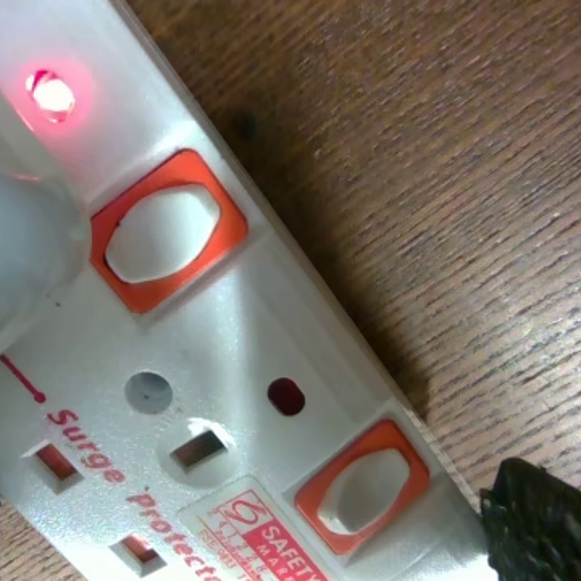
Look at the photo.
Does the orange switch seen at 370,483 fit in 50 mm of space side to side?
yes
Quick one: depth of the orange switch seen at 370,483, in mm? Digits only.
87
